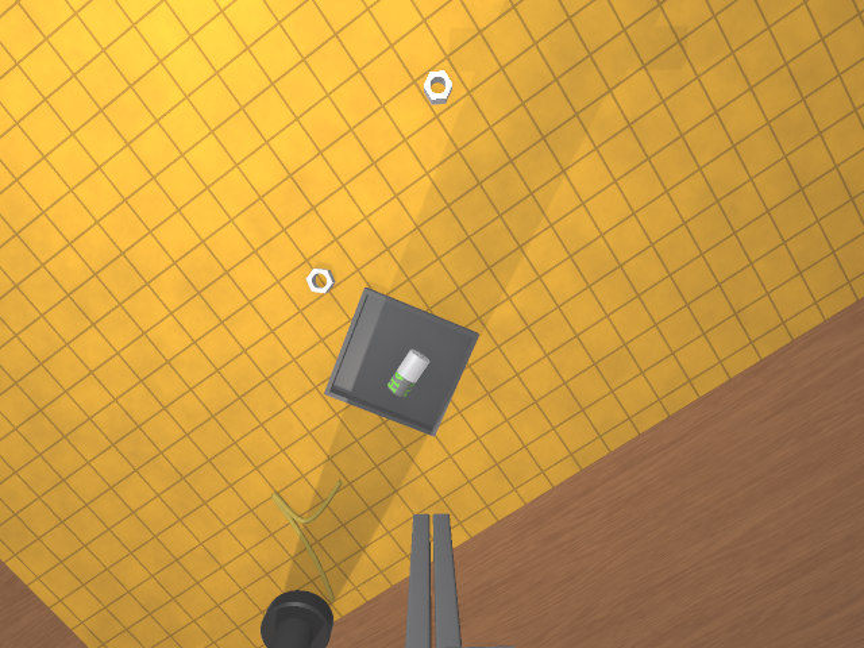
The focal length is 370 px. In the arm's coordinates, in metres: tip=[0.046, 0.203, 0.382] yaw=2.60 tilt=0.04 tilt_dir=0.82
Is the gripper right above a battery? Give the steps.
Battery: at (408, 373)
Spot straight below the gripper: (430, 348)
Gap right in the image ~ -0.025 m
Gap up in the image ~ -0.022 m
Image right, in the arm's axes = (cos(yaw), sin(yaw)) = (cos(2.60), sin(2.60)) = (-0.857, 0.516)
Image up, in the arm's axes = (-sin(yaw), cos(yaw)) = (-0.516, -0.857)
Move = gap right * image right + gap up * image up = -0.025 * (-0.857, 0.516) + (-0.022) * (-0.516, -0.857) = (0.033, 0.006) m
Goal = tip + move = (0.046, 0.203) + (0.033, 0.006) = (0.079, 0.209) m
Distance to move = sqrt(0.033**2 + 0.006**2) = 0.034 m
Lined up (within 0.02 m)? 0.034 >= 0.02, so no
